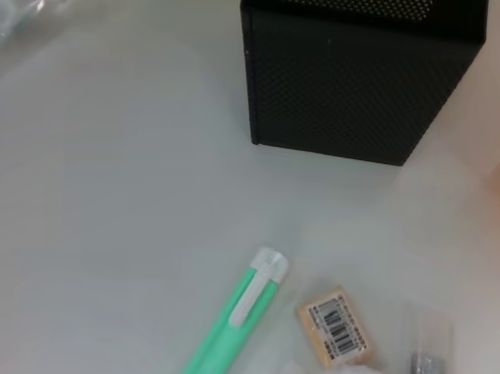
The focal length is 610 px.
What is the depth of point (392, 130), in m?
0.244
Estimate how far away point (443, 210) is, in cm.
27.6
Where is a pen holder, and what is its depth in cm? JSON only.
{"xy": [360, 78], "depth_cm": 20.6}
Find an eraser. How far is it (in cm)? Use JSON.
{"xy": [335, 328], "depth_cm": 25.3}
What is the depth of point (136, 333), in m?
0.263
